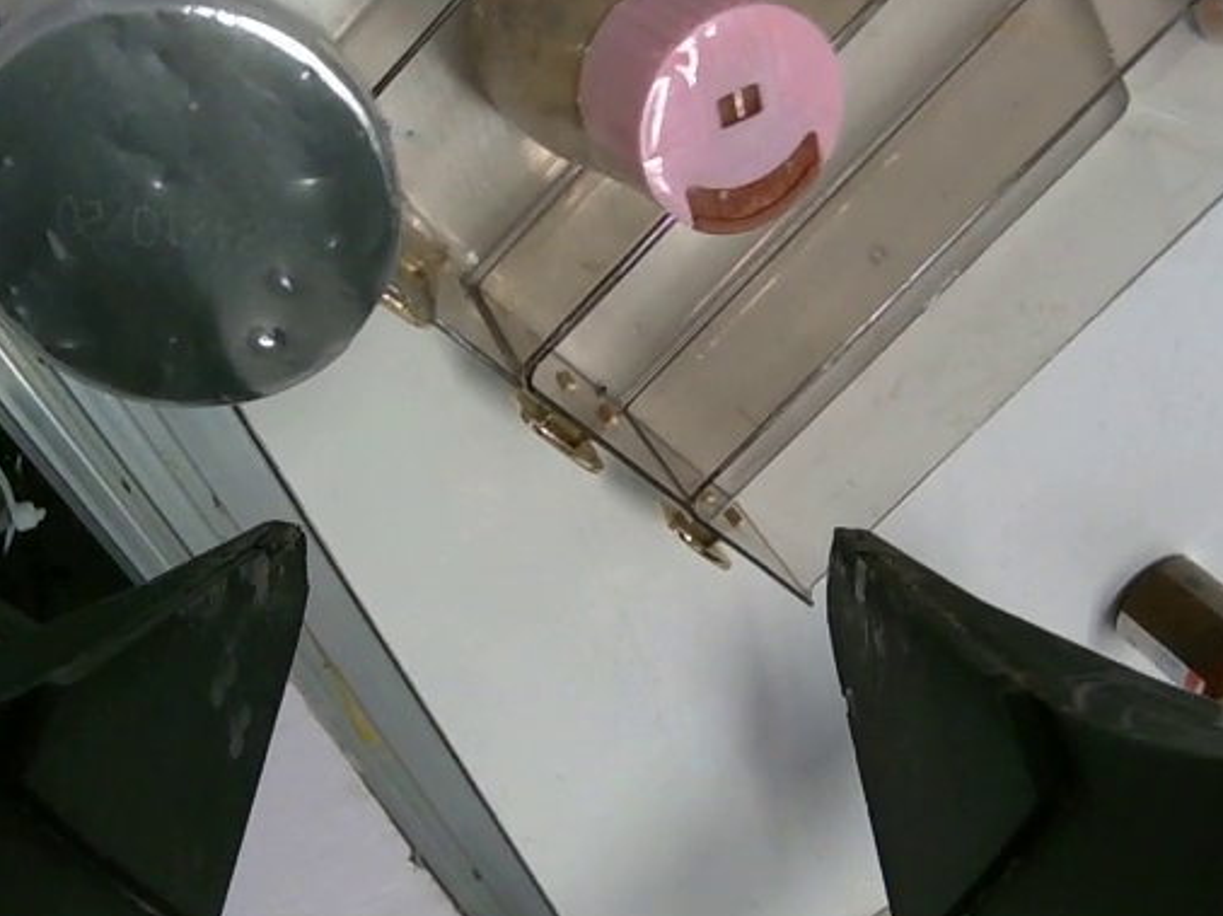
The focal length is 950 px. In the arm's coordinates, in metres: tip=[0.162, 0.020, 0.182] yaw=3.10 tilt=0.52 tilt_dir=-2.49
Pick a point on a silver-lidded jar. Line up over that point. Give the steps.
Silver-lidded jar: at (167, 189)
Going straight down, the gripper lands at: (401, 289)
Error right in the picture ≈ -0.045 m
Error up in the picture ≈ 0.055 m
Picture right, in the arm's axes = (cos(yaw), sin(yaw)) = (cos(3.10), sin(3.10)) = (-0.999, 0.042)
Picture up, in the arm's axes = (-sin(yaw), cos(yaw)) = (-0.042, -0.999)
Move = error right · picture right + error up · picture up = -0.045 · (-0.999, 0.042) + 0.055 · (-0.042, -0.999) = (0.043, -0.057) m
New position = tip + move = (0.162, 0.020) + (0.043, -0.057) = (0.205, -0.037) m
Distance to move = √(0.043² + (-0.057)²) = 0.071 m
Lined up already (within 0.02 m)? 0.071 ≥ 0.02, so no
